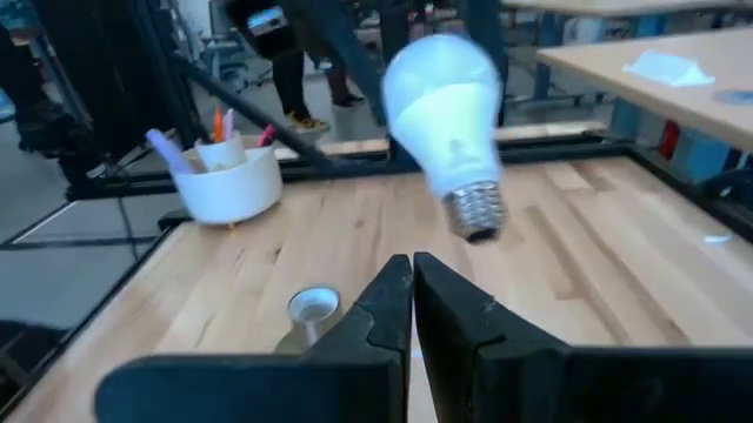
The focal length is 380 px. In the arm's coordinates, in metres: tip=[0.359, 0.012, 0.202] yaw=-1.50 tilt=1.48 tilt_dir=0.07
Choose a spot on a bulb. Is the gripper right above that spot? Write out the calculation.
Bulb: at (441, 100)
Where the gripper would land: below the picture
Gap right in the picture ≈ 0.019 m
Gap up in the picture ≈ 0.073 m
Picture right, in the arm's axes = (cos(yaw), sin(yaw)) = (cos(-1.50), sin(-1.50)) = (0.071, -0.997)
Picture up, in the arm's axes = (-sin(yaw), cos(yaw)) = (0.997, 0.071)
Move = gap right × picture right + gap up × picture up = 0.019 × (0.071, -0.997) + 0.073 × (0.997, 0.071) = (0.074, -0.014) m
Goal = tip + move = (0.359, 0.012) + (0.074, -0.014) = (0.433, -0.002) m
Distance to move = √(0.074² + (-0.014)²) = 0.075 m
Lined up (within 0.02 m)? 0.075 ≥ 0.02, so no
